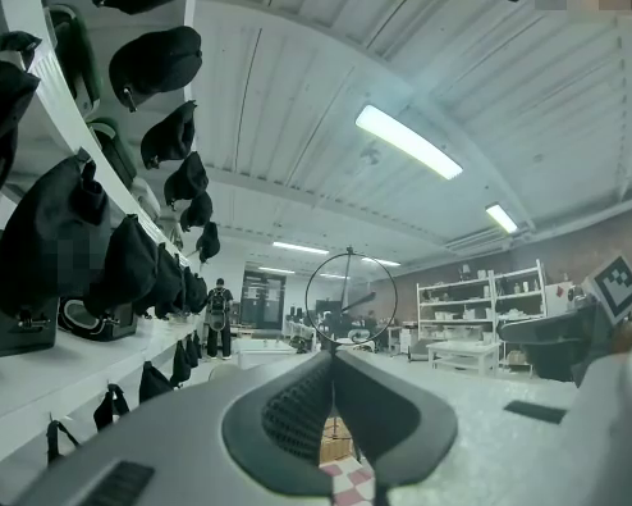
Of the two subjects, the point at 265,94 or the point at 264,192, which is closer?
the point at 265,94

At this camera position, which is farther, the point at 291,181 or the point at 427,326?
the point at 427,326

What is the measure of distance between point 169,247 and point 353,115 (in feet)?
5.78

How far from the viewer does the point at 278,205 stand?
3.17 metres

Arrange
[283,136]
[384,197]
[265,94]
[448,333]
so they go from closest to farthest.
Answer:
[265,94] < [283,136] < [384,197] < [448,333]

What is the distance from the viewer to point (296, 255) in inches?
199.91

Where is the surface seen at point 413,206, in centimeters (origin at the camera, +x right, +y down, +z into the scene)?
(157.2, -75.6, 285.4)

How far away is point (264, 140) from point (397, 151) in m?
1.44

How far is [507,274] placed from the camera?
9.015 ft

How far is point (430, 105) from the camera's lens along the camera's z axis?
3.653 feet

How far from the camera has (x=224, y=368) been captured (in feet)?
3.83

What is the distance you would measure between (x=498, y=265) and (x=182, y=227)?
4.94 m

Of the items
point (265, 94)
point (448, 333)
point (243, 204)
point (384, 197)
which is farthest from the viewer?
point (448, 333)

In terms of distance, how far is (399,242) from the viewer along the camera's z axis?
4.29m

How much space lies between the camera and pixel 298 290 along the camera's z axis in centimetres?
533.5

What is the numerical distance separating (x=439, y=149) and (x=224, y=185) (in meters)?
2.44

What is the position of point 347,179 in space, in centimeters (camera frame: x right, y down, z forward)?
(40.6, -96.5, 243.2)

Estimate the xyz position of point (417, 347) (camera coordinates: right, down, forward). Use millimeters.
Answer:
(1638, 1541, 2687)

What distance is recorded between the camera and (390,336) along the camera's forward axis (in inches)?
197.72

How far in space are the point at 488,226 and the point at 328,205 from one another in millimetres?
3269

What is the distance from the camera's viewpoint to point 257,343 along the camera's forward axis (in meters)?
2.15

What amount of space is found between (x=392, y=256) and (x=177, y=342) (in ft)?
15.88
